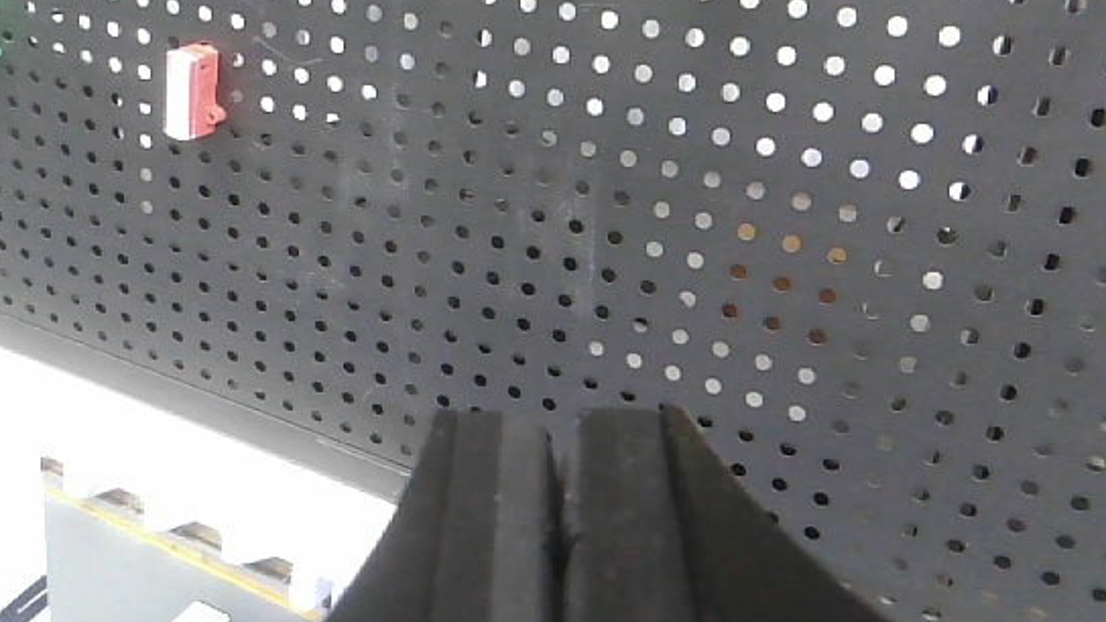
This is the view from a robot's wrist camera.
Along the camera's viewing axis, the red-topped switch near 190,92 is 41.0 centimetres out.
